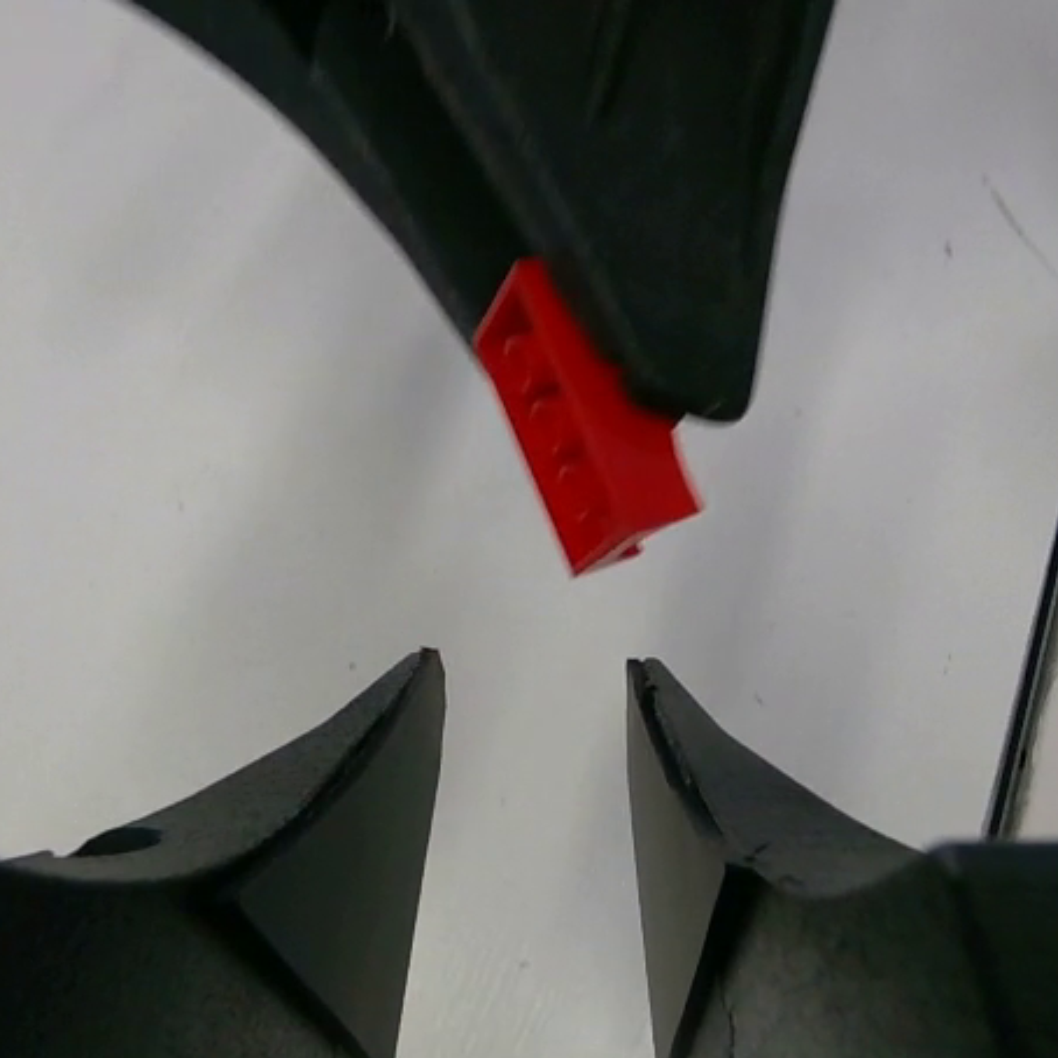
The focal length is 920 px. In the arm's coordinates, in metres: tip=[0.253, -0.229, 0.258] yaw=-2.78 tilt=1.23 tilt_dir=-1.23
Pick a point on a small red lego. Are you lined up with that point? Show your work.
Small red lego: pixel (600, 453)
Going straight down, the gripper lands at: (531, 673)
Gap right in the picture ≈ 0.007 m
Gap up in the picture ≈ 0.009 m
Picture right, in the arm's axes = (cos(yaw), sin(yaw)) = (cos(-2.78), sin(-2.78)) = (-0.935, -0.354)
Picture up, in the arm's axes = (-sin(yaw), cos(yaw)) = (0.354, -0.935)
Move = gap right · picture right + gap up · picture up = 0.007 · (-0.935, -0.354) + 0.009 · (0.354, -0.935) = (-0.003, -0.011) m
Target = tip + move = (0.253, -0.229) + (-0.003, -0.011) = (0.250, -0.240) m
Length of the move = √((-0.003)² + (-0.011)²) = 0.011 m
Lined up (within 0.02 m)? 0.011 < 0.02, so yes
